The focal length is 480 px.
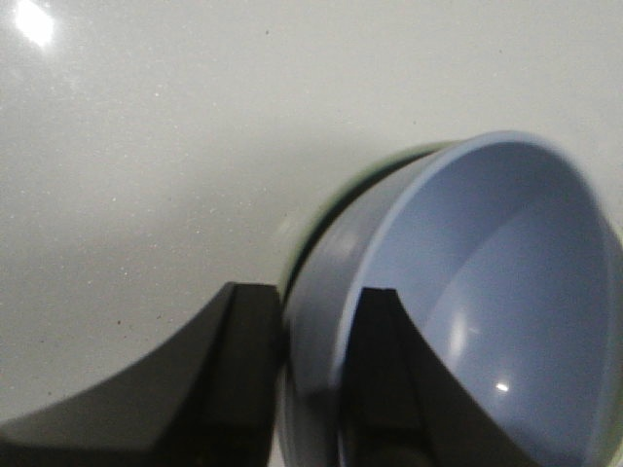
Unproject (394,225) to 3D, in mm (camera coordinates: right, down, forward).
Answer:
(32, 5, 188)

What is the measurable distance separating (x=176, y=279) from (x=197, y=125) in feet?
0.215

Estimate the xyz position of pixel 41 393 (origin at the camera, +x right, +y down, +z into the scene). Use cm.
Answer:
(-10.6, 7.1, 18.9)

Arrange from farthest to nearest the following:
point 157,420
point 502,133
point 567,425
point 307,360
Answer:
point 502,133 > point 567,425 > point 307,360 > point 157,420

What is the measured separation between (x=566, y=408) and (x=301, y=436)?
0.383ft

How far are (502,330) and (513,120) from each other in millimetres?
100

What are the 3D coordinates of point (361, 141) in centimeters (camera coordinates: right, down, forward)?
(2.2, -3.2, 21.5)

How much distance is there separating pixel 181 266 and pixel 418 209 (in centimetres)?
10.0

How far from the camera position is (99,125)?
0.198 m

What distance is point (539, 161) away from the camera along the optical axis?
0.553 feet

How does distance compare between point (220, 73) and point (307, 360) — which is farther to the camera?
point (220, 73)

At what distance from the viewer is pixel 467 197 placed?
0.598ft

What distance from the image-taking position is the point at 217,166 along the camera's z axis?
204 millimetres

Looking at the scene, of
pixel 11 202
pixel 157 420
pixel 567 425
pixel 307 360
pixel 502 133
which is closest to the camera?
pixel 157 420

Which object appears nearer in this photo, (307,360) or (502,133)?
(307,360)

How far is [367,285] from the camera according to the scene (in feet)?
0.627

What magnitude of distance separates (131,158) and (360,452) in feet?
0.531

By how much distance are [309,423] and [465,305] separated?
0.379 ft

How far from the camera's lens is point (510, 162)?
0.172m

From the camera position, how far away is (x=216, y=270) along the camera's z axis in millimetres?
202

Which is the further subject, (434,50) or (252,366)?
(434,50)

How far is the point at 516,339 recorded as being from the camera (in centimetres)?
18.7

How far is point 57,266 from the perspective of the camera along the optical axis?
19.2cm
